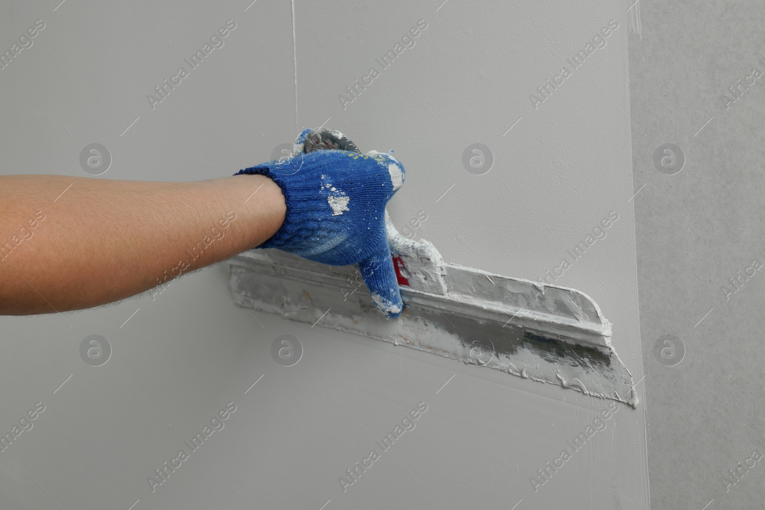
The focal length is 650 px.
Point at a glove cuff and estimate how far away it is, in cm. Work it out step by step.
Position in the image: (295, 208)
Edges: (273, 161), (304, 241)
Size in pixels = √((304 − 273)² + (241 − 161)²) = 86 px
Physical size ≈ 7.8 cm
Depth = focal length × physical size / size in pixels = 650 × 7.8 / 86 = 59.0 cm
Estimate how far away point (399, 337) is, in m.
0.750
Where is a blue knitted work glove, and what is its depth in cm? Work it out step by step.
Position in the image: (339, 210)
Edges: (296, 141), (400, 313)
Size in pixels = √((400 − 296)² + (313 − 141)²) = 201 px
Physical size ≈ 19.1 cm
Depth = focal length × physical size / size in pixels = 650 × 19.1 / 201 = 61.8 cm
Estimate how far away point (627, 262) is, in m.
0.590
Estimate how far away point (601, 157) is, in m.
0.587
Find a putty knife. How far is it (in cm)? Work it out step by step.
Position in the image: (443, 309)
Edges: (239, 255), (627, 371)
Size in pixels = √((627 − 239)² + (371 − 255)²) = 405 px
Physical size ≈ 43.4 cm
Depth = focal length × physical size / size in pixels = 650 × 43.4 / 405 = 69.7 cm
